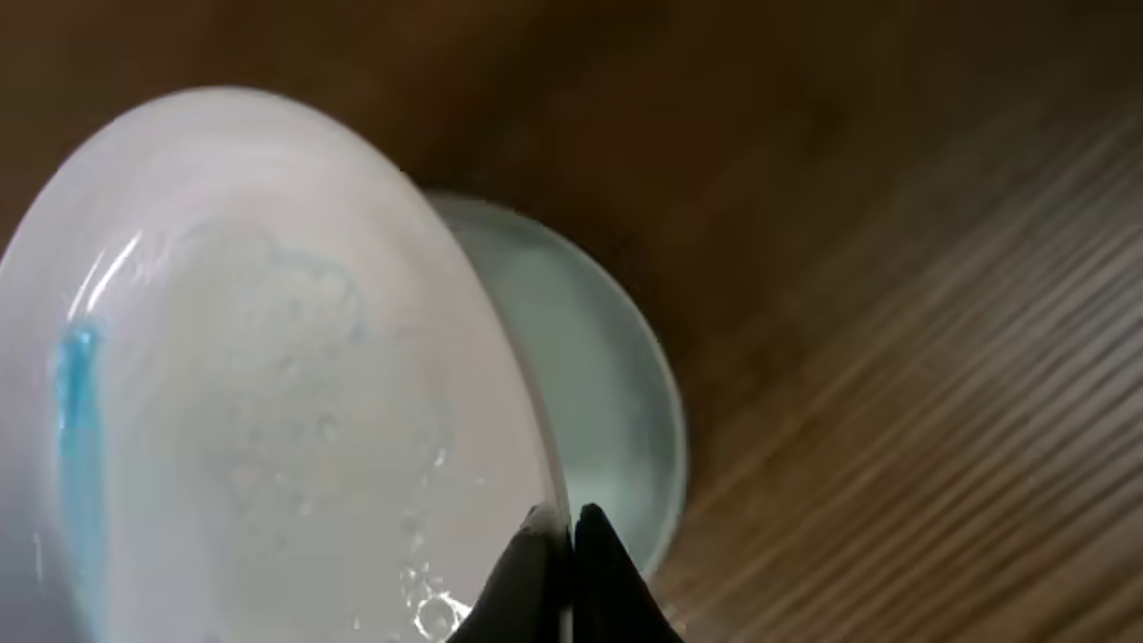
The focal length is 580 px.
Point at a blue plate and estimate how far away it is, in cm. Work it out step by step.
Pixel: (615, 411)
Opposite edges: (519, 215), (669, 543)
Size in the image = √((669 - 519)² + (543 - 215)²) = 361 px
Physical size ≈ 14.2 cm
Depth = focal length × physical size / size in the image = 580 × 14.2 / 361 = 22.8 cm
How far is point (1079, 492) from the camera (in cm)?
20.7
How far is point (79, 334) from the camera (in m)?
0.14
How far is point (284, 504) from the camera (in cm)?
12.4
